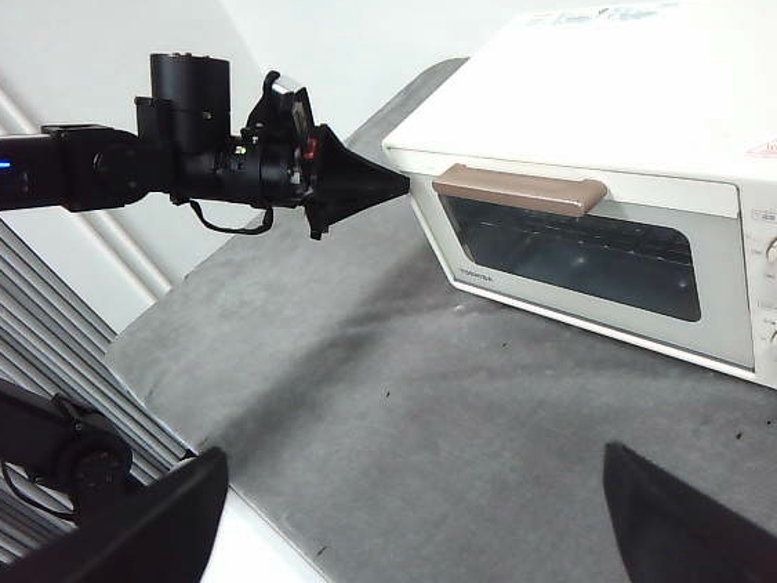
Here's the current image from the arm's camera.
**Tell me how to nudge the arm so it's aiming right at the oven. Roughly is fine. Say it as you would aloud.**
Right five inches, up zero inches

